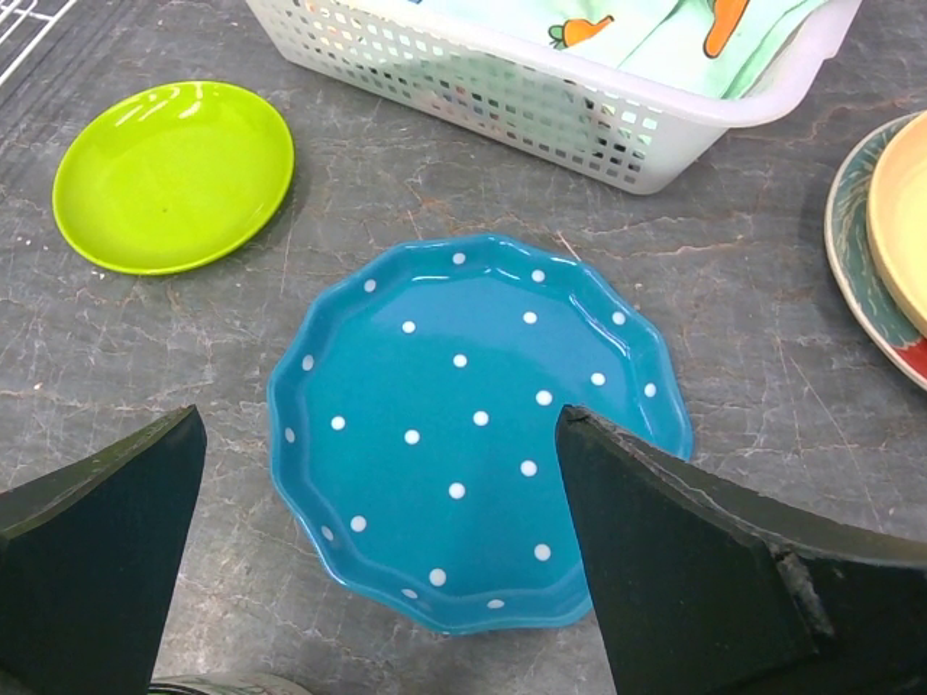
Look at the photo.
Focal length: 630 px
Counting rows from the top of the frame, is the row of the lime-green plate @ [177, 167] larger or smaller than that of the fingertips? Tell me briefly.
The row number is smaller for the lime-green plate @ [177, 167].
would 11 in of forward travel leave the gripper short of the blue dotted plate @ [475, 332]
no
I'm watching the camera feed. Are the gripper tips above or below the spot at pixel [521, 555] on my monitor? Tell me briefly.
The gripper tips appear above the spot at pixel [521, 555] in the 2D image.
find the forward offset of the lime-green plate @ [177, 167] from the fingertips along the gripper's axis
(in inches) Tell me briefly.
10.3 in or so.
